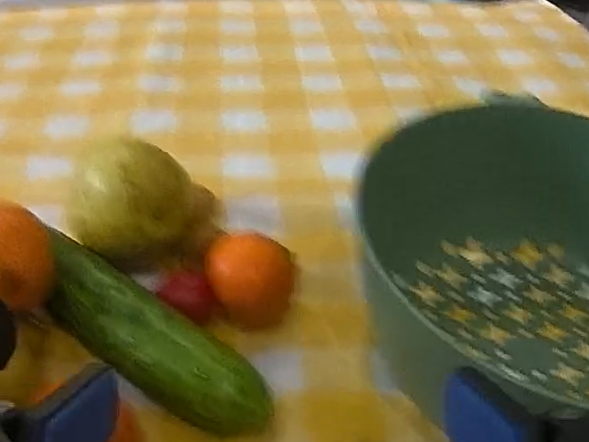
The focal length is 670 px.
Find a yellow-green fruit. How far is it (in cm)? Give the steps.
Pixel: (132, 199)
Opposite edges: (71, 188), (191, 215)
Apparent size = sqrt((191 - 71)^2 + (215 - 188)^2) = 123 px
Physical size: about 5.8 cm
Distance from the camera = focal length * physical size / apparent size = 670 * 5.8 / 123 = 31.6 cm
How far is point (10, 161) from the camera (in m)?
0.415
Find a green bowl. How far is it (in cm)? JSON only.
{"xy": [537, 247], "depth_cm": 34.0}
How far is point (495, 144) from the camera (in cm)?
33.5
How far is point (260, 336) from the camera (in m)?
0.306
